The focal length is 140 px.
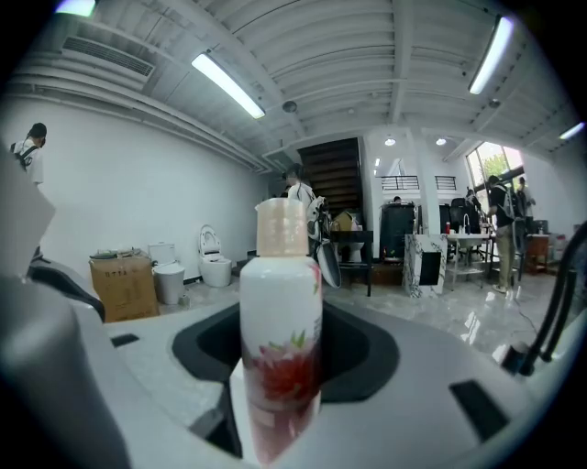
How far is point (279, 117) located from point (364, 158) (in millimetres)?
1837

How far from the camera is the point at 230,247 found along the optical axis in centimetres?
292.1

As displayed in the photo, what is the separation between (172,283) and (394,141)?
26.057 feet

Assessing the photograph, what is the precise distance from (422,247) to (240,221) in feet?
11.300

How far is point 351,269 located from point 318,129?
8.539 feet

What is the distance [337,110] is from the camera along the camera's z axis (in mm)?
1857

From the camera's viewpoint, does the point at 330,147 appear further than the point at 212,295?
Yes

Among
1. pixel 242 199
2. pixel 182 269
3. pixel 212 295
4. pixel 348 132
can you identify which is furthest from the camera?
pixel 242 199

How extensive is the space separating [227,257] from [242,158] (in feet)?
7.290

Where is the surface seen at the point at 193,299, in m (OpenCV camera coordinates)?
(-1.366, 0.912, 1.554)

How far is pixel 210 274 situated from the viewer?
6.744ft

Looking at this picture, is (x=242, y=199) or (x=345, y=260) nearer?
(x=345, y=260)

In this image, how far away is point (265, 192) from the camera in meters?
4.037

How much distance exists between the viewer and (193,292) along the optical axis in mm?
1750

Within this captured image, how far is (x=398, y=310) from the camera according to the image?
3.980ft

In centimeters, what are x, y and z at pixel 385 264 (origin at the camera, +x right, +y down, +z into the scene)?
(153.3, 51.3, 204.2)

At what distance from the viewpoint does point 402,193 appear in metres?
5.956

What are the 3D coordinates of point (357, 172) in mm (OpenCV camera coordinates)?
(1568, -1509, 3095)

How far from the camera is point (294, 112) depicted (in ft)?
6.305

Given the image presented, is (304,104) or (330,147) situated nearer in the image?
(304,104)

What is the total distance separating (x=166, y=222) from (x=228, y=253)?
56.09 inches

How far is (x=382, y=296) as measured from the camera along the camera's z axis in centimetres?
158.5

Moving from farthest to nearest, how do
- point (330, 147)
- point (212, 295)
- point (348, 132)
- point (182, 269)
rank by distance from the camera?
point (330, 147) → point (348, 132) → point (212, 295) → point (182, 269)
